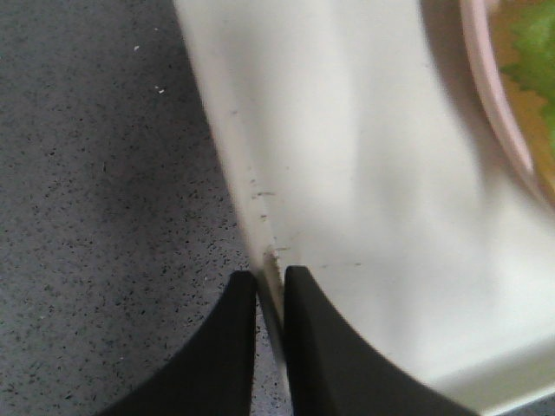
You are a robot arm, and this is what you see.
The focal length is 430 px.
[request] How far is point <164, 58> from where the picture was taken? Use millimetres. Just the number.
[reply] 317
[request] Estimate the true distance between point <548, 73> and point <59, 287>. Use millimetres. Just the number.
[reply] 280
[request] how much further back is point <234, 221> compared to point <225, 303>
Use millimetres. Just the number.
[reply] 201
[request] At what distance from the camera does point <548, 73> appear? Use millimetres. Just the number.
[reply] 122
